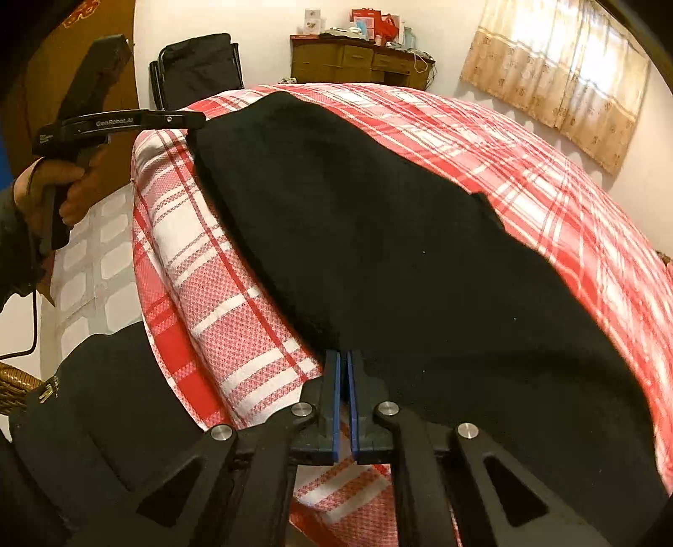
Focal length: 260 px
Operator: How far away from the viewer does the spot at pixel (150, 183) sit?
Robot: 0.179 meters
Operator: i need the depth for the spot at pixel (502, 365)
Robot: 0.112 meters
Operator: How far is the spot at pixel (212, 83) from me, looking through this camera?
Robot: 1.091 meters
Operator: Quick one: depth of the spot at pixel (134, 246)?
Robot: 0.180 meters
Operator: How far is the spot at pixel (221, 287) from where the picture was taken?
Robot: 0.141 meters
Operator: What's the camera depth reading for the spot at pixel (301, 153)?
Robot: 0.183 meters
